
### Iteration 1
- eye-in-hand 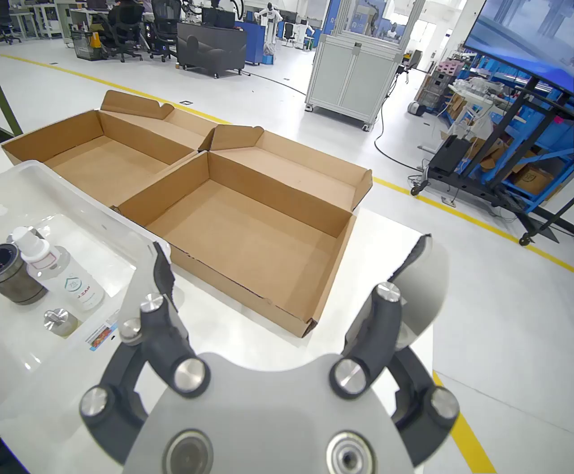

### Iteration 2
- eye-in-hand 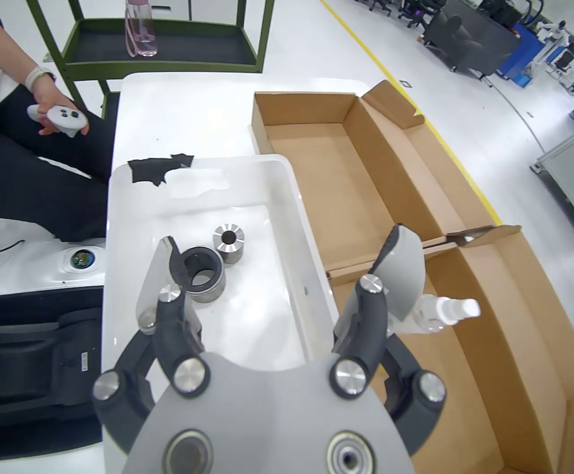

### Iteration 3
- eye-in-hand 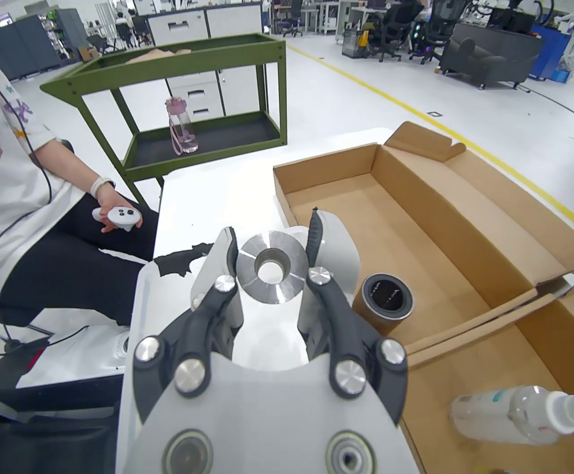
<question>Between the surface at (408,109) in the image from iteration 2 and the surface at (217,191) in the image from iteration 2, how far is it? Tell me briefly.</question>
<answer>Somewhere around 0.480 m.</answer>
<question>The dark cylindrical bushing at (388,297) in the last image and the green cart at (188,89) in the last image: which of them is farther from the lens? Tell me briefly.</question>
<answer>The farther one is the green cart.</answer>
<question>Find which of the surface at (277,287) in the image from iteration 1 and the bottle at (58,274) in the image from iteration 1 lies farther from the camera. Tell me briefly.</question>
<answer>The surface at (277,287) in the image from iteration 1, I'd say.</answer>
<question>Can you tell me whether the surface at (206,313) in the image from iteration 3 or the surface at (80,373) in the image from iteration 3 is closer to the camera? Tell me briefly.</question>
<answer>The surface at (206,313) in the image from iteration 3 is closest.</answer>
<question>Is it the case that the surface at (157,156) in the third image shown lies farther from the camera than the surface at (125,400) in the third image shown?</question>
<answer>Yes.</answer>
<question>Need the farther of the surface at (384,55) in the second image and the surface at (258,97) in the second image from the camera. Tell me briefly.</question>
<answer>The surface at (384,55) in the second image is the more distant one.</answer>
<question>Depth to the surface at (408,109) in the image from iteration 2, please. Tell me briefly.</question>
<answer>0.475 m.</answer>
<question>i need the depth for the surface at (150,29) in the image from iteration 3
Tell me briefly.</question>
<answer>The surface at (150,29) in the image from iteration 3 sits about 1.185 m away.</answer>
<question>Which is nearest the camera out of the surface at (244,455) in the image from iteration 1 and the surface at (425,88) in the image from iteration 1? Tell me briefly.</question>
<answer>the surface at (244,455) in the image from iteration 1</answer>
